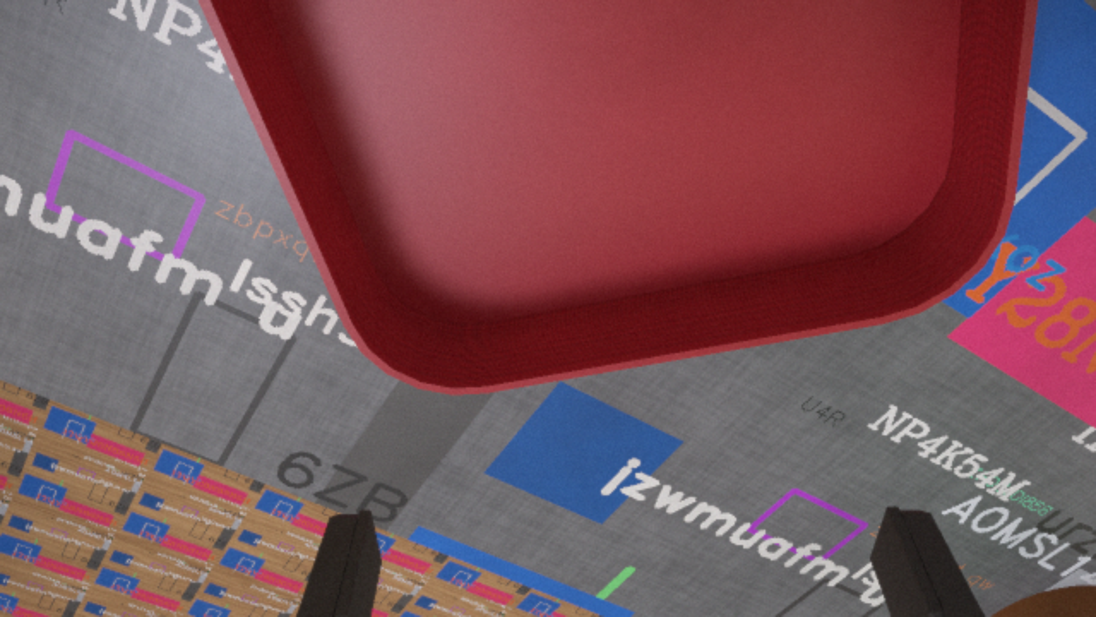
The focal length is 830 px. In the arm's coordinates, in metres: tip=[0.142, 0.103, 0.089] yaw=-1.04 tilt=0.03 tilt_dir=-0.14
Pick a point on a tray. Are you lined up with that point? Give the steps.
Tray: at (631, 168)
Spot straight below the gripper: (586, 162)
Error right in the image ≈ 0.014 m
Error up in the image ≈ -0.002 m
Image right, in the arm's axes = (cos(yaw), sin(yaw)) = (cos(-1.04), sin(-1.04)) = (0.506, -0.862)
Image up, in the arm's axes = (-sin(yaw), cos(yaw)) = (0.862, 0.506)
Move = error right × image right + error up × image up = 0.014 × (0.506, -0.862) + (-0.002) × (0.862, 0.506) = (0.005, -0.013) m
Goal = tip + move = (0.142, 0.103) + (0.005, -0.013) = (0.147, 0.090) m
Length of the move = √(0.005² + (-0.013)²) = 0.014 m
Lined up (within 0.02 m)? 0.014 < 0.02, so yes
